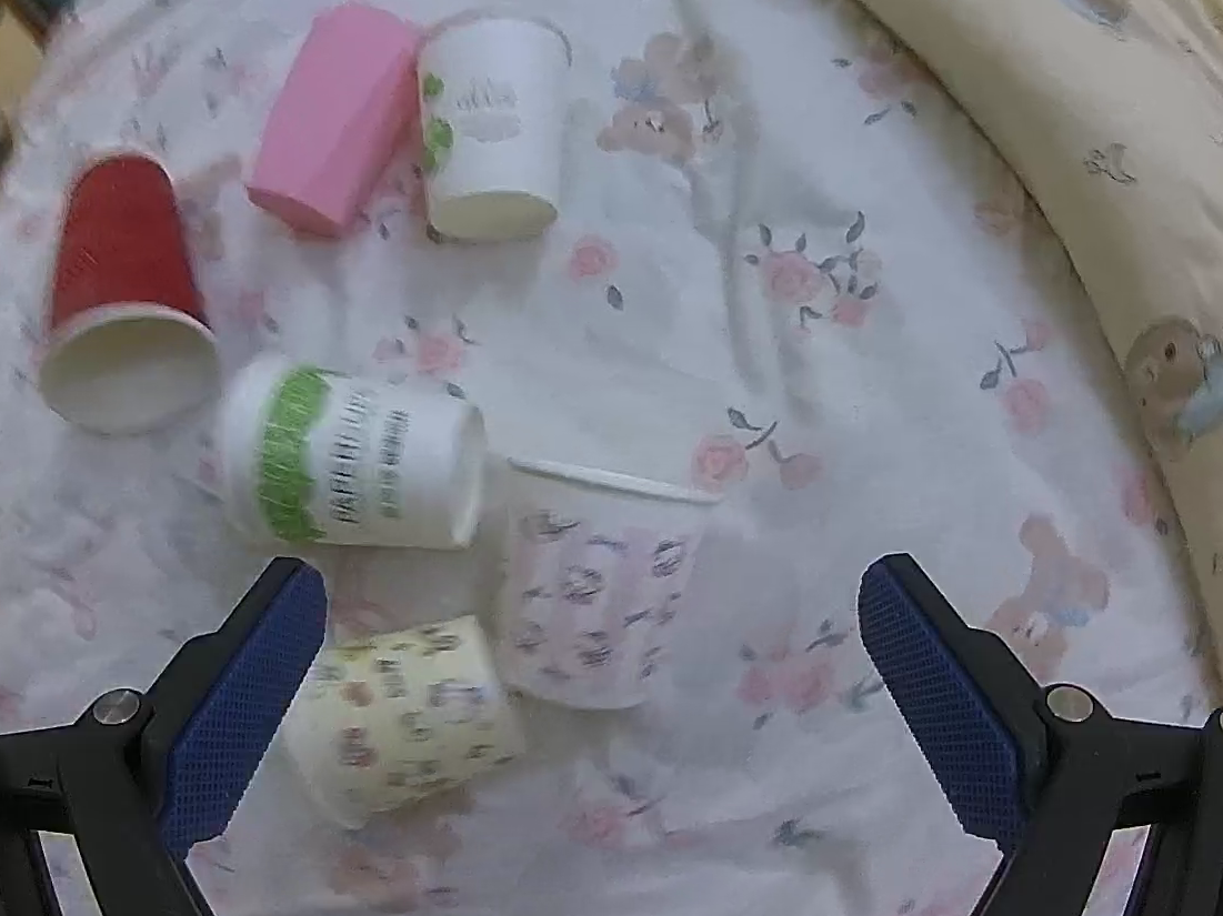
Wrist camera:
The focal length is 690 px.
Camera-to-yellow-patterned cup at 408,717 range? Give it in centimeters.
Approx. 19 centimetres
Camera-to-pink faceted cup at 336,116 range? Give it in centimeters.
Approx. 27 centimetres
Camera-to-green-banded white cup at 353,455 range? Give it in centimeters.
Approx. 21 centimetres
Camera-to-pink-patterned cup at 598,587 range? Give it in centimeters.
Approx. 19 centimetres
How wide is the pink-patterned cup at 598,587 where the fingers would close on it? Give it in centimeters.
Approx. 6 centimetres
